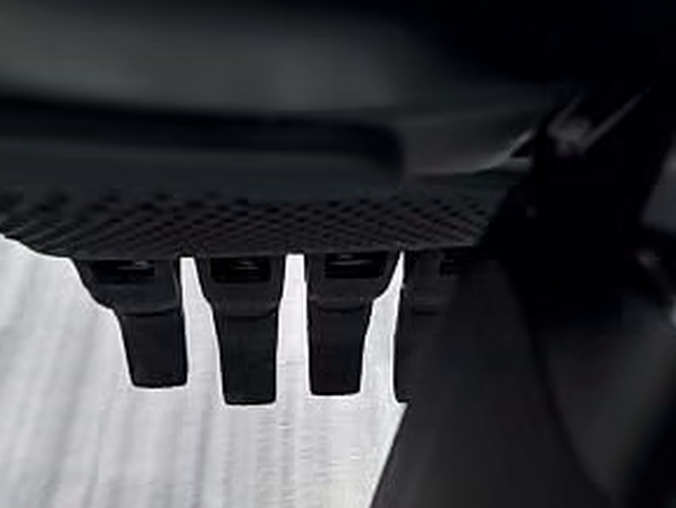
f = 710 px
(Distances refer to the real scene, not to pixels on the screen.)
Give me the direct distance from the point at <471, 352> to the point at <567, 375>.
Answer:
0.5 in
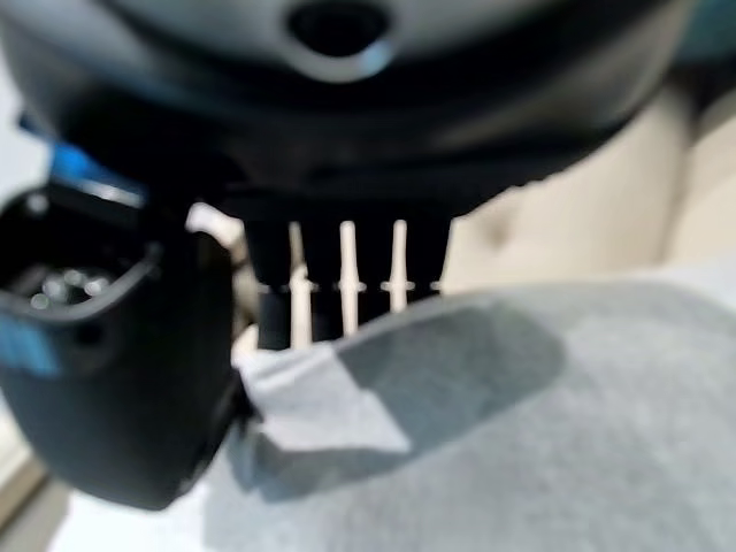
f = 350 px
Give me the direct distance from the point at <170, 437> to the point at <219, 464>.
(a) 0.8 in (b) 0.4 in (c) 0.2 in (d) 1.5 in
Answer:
(d)
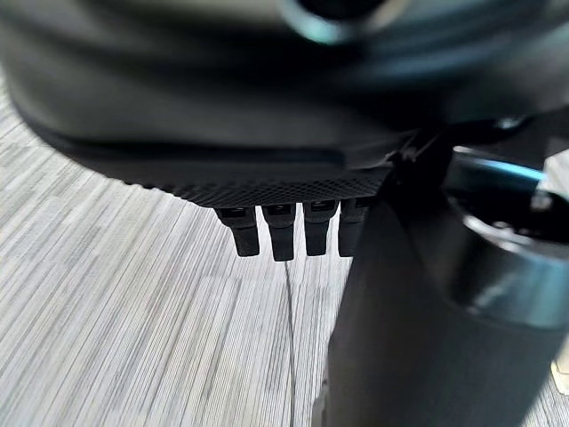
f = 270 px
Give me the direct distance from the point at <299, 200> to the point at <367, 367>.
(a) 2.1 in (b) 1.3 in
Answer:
(a)
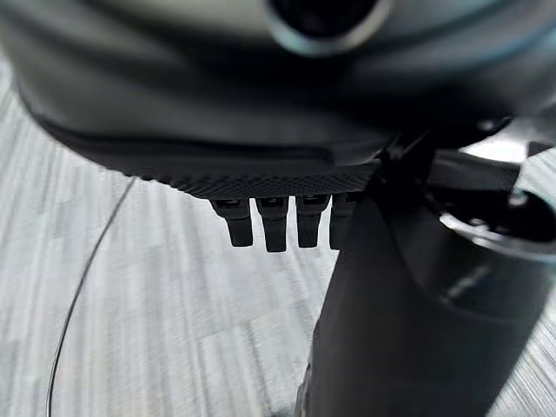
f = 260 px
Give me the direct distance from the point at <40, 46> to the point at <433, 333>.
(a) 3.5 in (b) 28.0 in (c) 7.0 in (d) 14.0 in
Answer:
(a)
